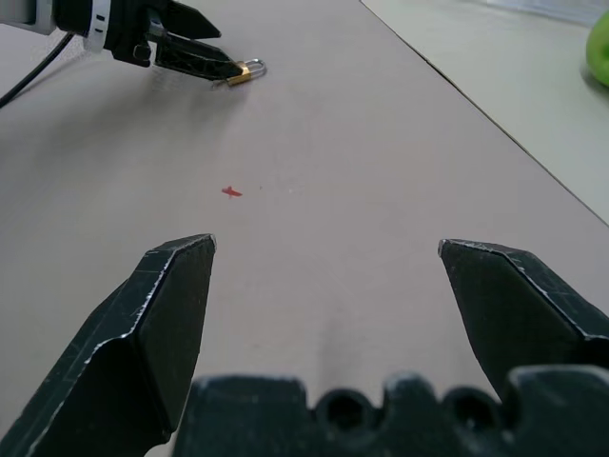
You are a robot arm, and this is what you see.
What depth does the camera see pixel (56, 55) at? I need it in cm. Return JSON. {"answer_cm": 37}
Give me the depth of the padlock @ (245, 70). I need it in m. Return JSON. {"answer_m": 0.34}
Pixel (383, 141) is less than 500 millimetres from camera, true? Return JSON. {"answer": true}
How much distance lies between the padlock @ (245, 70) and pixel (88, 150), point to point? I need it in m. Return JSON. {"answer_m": 0.15}
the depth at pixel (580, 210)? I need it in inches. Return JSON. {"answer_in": 10}
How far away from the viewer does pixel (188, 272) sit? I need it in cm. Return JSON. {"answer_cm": 8}
